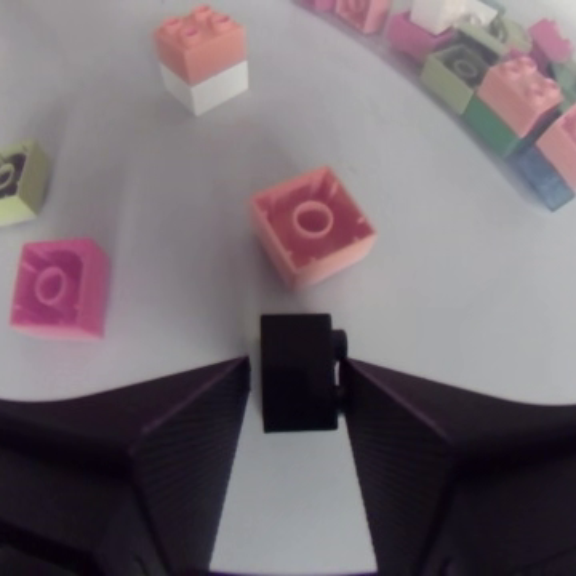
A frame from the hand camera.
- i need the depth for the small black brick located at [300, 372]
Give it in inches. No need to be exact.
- 4 inches
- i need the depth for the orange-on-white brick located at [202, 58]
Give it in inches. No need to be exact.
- 5 inches
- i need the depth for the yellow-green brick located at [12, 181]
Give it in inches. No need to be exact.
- 5 inches
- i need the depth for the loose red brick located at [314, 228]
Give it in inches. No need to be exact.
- 5 inches
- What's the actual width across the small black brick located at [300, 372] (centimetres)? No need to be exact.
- 2 centimetres
